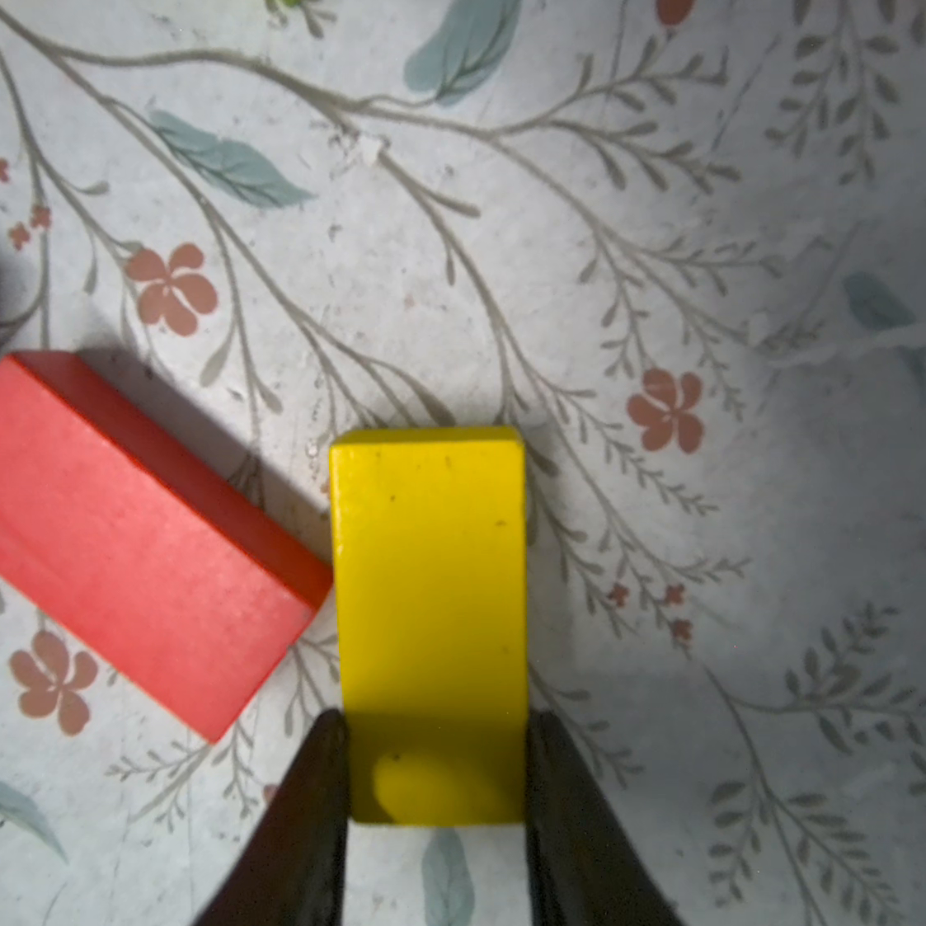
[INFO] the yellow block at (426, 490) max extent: 61 millimeters
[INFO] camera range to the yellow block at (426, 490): 84 millimeters
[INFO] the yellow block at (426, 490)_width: 29 millimeters
